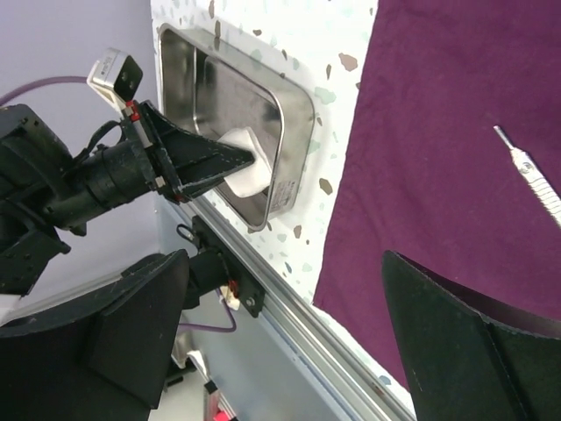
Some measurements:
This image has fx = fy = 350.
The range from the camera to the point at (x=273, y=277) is 478 millimetres.
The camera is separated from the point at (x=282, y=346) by 512 millimetres.
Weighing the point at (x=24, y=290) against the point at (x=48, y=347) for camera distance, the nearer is the point at (x=48, y=347).
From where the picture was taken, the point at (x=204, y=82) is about 446 millimetres away.
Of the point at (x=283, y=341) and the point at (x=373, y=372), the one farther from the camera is the point at (x=283, y=341).
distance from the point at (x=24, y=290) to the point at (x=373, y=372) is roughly 365 millimetres
